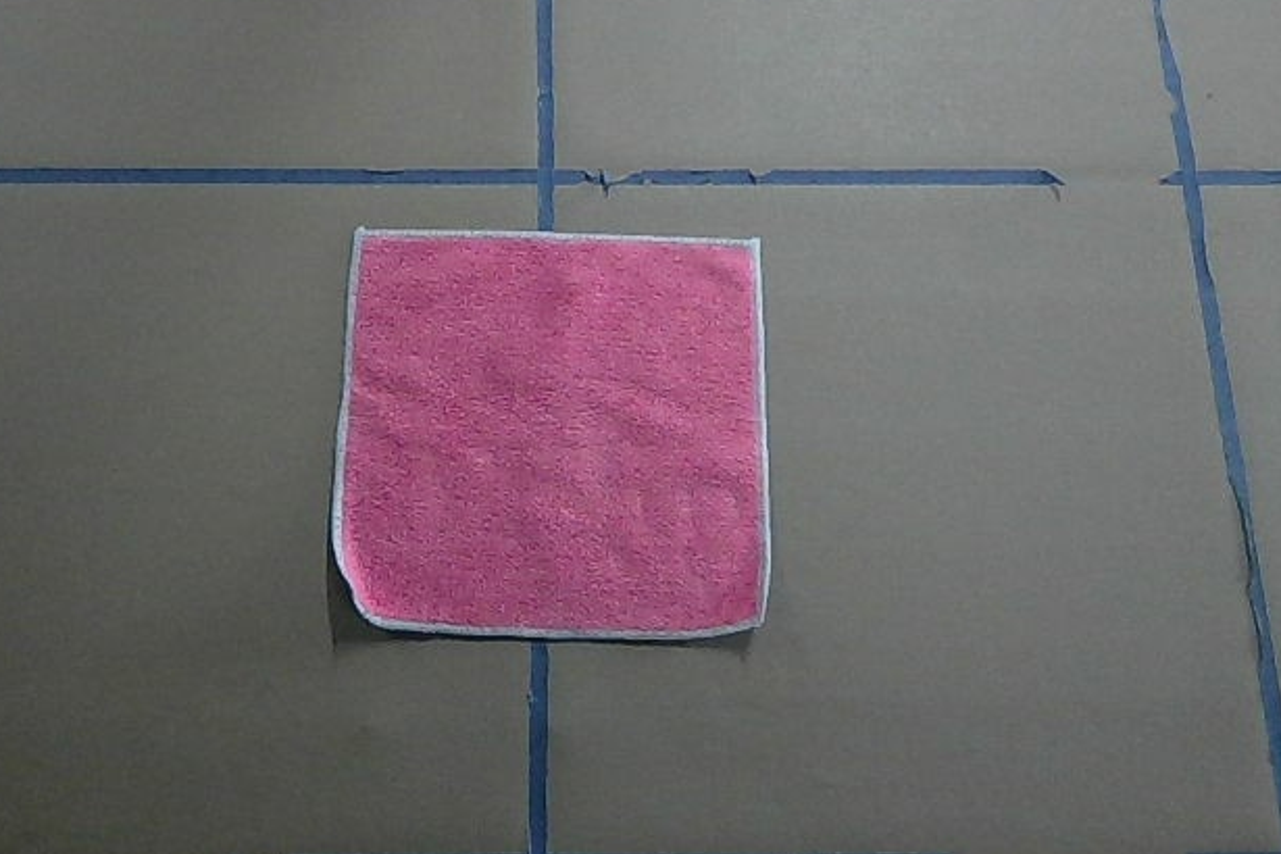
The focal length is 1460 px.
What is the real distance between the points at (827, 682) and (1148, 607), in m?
0.185
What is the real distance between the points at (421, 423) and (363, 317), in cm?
7.6
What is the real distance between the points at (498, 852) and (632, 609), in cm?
14.5
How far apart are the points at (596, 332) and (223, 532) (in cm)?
24.2
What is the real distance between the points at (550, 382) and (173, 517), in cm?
22.7
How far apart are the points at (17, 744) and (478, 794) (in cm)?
24.7
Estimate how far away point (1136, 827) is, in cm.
76.5
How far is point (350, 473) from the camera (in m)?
0.826
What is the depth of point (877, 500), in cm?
82.7
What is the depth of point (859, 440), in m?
0.838
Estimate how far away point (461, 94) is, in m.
0.919
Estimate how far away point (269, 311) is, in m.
0.863
